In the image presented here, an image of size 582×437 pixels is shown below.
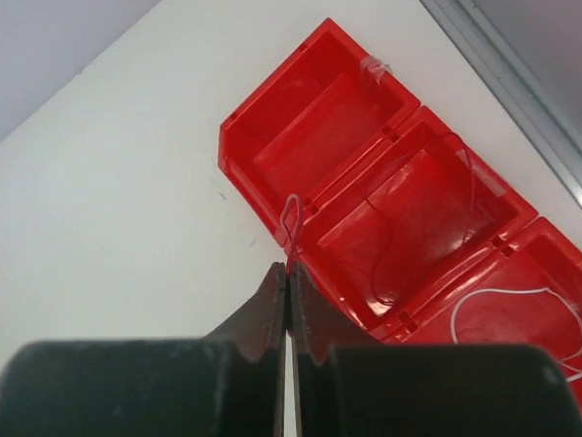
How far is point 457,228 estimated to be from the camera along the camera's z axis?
352 millimetres

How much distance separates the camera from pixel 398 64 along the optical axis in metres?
0.393

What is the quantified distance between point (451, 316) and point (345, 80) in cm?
25.1

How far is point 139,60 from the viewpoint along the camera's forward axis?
0.507m

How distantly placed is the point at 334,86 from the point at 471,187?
0.171 metres

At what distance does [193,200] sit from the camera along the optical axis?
1.492 ft

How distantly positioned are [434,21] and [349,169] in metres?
0.201

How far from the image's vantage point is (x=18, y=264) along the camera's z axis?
0.542 m

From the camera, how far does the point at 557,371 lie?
0.106ft

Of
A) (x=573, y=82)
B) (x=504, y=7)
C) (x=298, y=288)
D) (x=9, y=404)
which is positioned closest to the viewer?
(x=9, y=404)

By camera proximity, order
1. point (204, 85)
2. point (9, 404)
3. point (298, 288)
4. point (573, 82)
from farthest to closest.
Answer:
point (204, 85)
point (573, 82)
point (298, 288)
point (9, 404)

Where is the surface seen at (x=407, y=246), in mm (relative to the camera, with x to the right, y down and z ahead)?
(112, 27, 366)

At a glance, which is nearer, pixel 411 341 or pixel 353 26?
pixel 411 341

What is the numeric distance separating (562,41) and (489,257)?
21.0 cm

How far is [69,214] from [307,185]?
1.120 feet

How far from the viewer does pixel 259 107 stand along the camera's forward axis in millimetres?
373

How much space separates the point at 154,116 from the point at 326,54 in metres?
0.247

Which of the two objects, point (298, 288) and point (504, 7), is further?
point (504, 7)

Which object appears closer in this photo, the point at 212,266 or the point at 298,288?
the point at 298,288

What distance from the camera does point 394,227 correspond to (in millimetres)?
372

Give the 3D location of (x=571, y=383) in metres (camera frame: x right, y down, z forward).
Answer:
(0.216, 0.127, 0.286)

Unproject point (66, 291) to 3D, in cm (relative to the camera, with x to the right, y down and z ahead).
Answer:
(-30.1, 9.8, 50.5)

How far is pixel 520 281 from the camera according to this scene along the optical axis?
1.080 ft
